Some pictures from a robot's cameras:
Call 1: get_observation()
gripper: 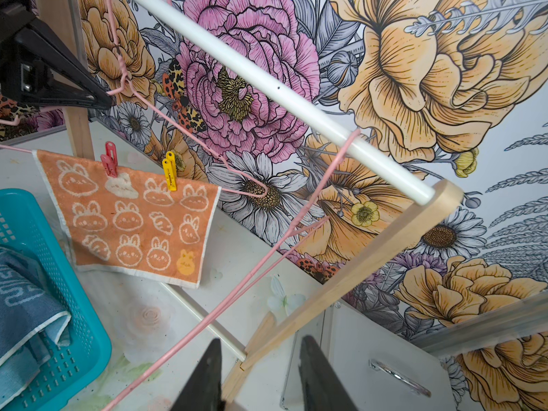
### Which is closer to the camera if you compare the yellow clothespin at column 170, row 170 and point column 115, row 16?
the yellow clothespin at column 170, row 170

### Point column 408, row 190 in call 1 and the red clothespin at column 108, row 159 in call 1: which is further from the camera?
the red clothespin at column 108, row 159 in call 1

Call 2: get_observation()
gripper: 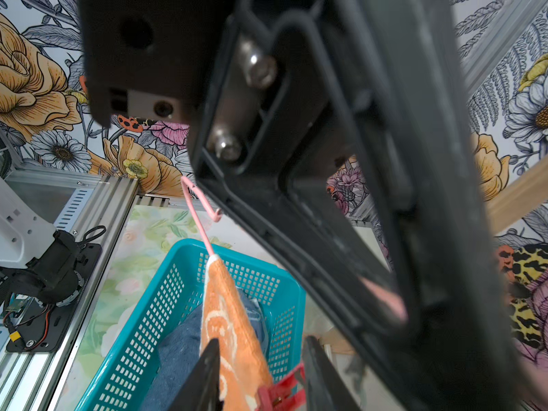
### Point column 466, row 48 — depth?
~48.0 cm

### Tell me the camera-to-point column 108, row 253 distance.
~47.8 cm

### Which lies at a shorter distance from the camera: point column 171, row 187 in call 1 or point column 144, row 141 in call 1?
point column 171, row 187 in call 1

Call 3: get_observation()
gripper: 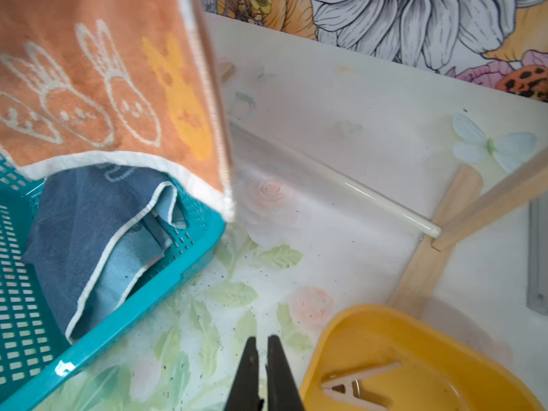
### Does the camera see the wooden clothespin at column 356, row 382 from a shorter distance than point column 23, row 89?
no

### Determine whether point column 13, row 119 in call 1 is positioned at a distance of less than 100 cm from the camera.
yes

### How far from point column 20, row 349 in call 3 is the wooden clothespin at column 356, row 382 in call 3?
~32.9 cm

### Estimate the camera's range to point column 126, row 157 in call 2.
~57.5 cm

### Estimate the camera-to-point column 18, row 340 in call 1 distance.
~29.7 cm

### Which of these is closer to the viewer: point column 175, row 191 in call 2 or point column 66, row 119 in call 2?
point column 66, row 119 in call 2

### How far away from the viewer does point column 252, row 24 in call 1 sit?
~43.0 cm

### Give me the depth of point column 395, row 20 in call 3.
~40.5 cm

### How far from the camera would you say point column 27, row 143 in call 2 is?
~52.6 cm

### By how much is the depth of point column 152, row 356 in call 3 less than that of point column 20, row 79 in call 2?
19.9 cm

